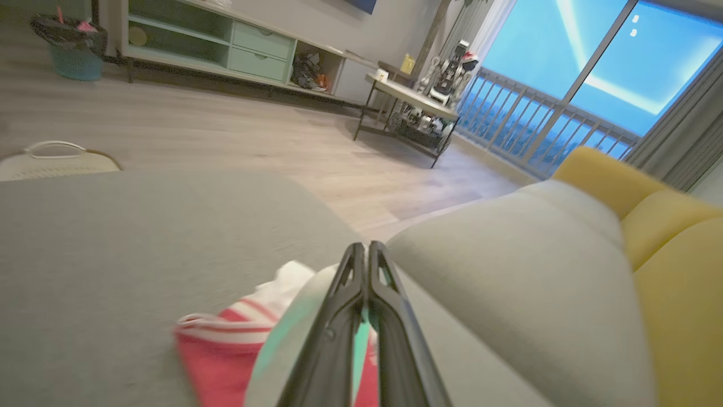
**Pick the nearer of pixel (577, 138) and pixel (368, 148). Use a full sentence.**
When pixel (577, 138) and pixel (368, 148) are compared by distance to the camera, the closer is pixel (368, 148).

**Pick the nearer of pixel (511, 196) and pixel (199, 78). Use a full sentence.**
When pixel (511, 196) and pixel (199, 78) are compared by distance to the camera, the closer is pixel (511, 196).

**Pick the nearer of pixel (449, 238) and pixel (57, 71). Use a full sentence.**
When pixel (449, 238) and pixel (57, 71) are compared by distance to the camera, the closer is pixel (449, 238).

**How far off is pixel (318, 148) from whoever took this picture? Use a full sentence.**
The camera is separated from pixel (318, 148) by 1.79 metres.

**Find the distance between pixel (577, 138) and pixel (318, 148). Use a full sentence.**
The distance of pixel (577, 138) from pixel (318, 148) is about 3.10 metres.

